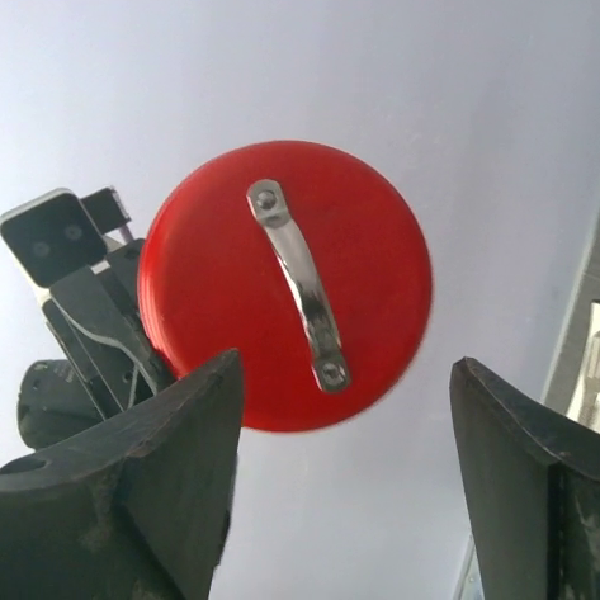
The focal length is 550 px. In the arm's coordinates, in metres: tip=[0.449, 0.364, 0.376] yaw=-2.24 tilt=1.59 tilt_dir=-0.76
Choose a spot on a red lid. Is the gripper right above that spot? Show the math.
Red lid: pixel (218, 307)
Where the gripper would land: right of the image
Gap right in the image ≈ -0.020 m
Gap up in the image ≈ 0.034 m
Image right, in the arm's axes = (cos(yaw), sin(yaw)) = (cos(-2.24), sin(-2.24)) = (-0.620, -0.784)
Image up, in the arm's axes = (-sin(yaw), cos(yaw)) = (0.784, -0.620)
Move = gap right · image right + gap up · image up = -0.020 · (-0.620, -0.784) + 0.034 · (0.784, -0.620) = (0.039, -0.005) m
Target = tip + move = (0.449, 0.364) + (0.039, -0.005) = (0.488, 0.359) m
Length of the move = √(0.039² + (-0.005)²) = 0.039 m
Lined up (within 0.02 m)? 0.039 ≥ 0.02, so no
